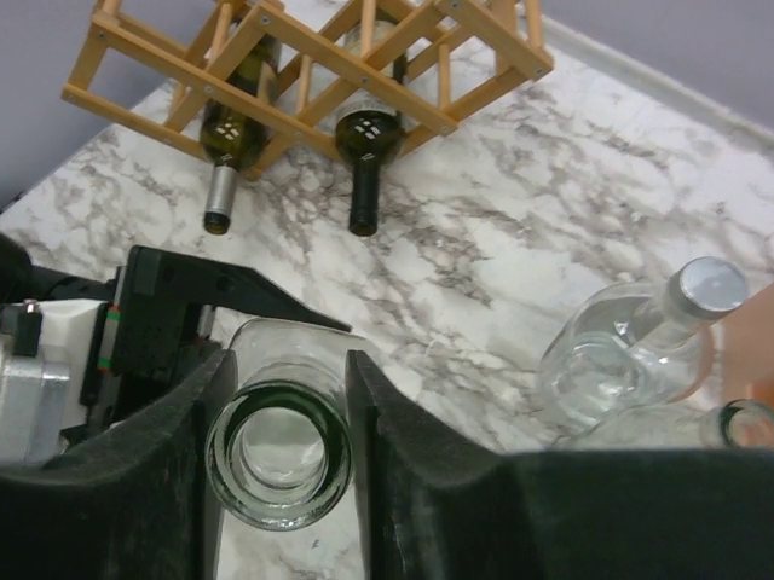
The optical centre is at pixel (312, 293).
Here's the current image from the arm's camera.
[request] how far away is the small bottle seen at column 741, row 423 from the gripper's fingertips in x, y and z? use m and camera axes x right, y up, z backward, measuring from the fingertips.
[reply] 0.197, -0.039, -0.082
